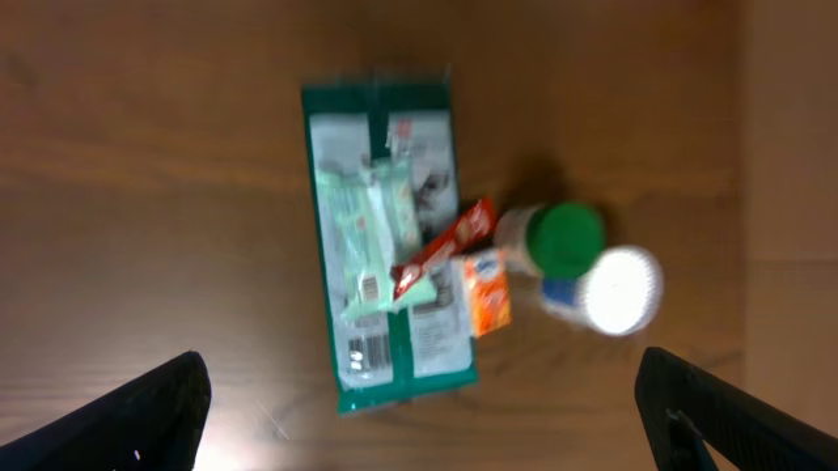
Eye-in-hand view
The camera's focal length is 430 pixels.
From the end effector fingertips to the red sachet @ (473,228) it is 321 mm.
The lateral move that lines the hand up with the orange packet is 55 mm to the right.
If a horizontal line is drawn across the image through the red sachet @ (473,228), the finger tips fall below it.
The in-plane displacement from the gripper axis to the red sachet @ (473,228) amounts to 54 mm to the right and 94 mm down.
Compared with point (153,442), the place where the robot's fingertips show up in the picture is higher.
